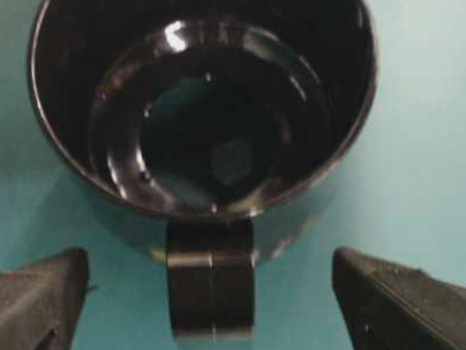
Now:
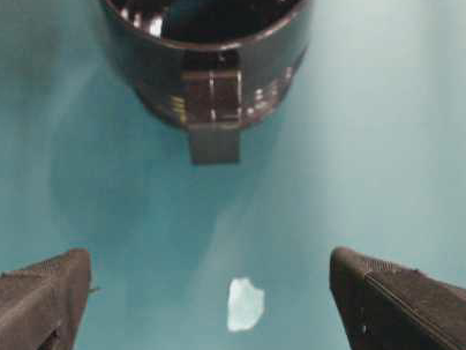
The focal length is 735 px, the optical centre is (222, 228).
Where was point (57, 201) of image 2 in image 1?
out of view
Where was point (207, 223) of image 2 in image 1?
out of view
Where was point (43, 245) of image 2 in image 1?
out of view
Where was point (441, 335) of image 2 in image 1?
on the gripper
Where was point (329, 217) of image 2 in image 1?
out of view
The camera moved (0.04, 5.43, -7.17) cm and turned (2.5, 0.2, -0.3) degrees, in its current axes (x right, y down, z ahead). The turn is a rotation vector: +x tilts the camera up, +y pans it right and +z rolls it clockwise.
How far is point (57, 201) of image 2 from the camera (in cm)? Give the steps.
Match in image 1: out of view, so can't triangulate
Estimated depth ≈ 26.4 cm
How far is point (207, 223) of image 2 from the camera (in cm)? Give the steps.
Match in image 1: out of view, so can't triangulate
Estimated depth ≈ 26.1 cm
